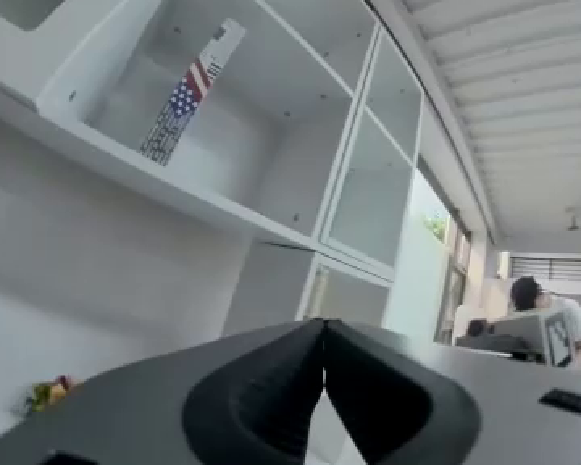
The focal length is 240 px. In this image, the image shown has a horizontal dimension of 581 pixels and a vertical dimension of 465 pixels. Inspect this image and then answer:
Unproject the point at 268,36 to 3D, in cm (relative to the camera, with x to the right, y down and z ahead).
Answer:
(-4.7, -34.5, 35.3)

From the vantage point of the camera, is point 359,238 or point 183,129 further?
point 359,238

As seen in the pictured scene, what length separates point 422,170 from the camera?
223.6 cm

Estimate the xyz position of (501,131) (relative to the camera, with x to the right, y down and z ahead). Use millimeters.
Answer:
(2019, -937, 1713)

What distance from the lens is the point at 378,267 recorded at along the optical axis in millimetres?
521

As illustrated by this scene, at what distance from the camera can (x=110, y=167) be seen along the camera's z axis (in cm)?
30.3

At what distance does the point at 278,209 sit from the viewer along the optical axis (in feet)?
1.639

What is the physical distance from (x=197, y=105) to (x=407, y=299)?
239.9cm

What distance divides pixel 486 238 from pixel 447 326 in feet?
5.608

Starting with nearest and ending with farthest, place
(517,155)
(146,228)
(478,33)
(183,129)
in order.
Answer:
1. (183,129)
2. (146,228)
3. (478,33)
4. (517,155)

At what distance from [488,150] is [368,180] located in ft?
7.969

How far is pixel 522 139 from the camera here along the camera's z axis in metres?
1.669

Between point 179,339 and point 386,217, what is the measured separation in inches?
24.04

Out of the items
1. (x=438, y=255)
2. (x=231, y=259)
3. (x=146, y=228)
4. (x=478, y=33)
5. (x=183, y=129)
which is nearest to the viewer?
(x=183, y=129)

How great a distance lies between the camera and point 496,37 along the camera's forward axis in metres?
0.971

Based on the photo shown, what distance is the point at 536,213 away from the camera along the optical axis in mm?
2723

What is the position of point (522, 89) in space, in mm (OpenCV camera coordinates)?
(1804, -1088, 1209)

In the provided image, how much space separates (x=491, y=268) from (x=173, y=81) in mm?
5221

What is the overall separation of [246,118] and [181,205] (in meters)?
0.287

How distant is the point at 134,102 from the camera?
0.408m

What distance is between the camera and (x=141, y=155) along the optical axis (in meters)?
0.238

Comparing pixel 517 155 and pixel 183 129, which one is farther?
pixel 517 155

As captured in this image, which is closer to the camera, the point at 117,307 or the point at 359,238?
the point at 117,307
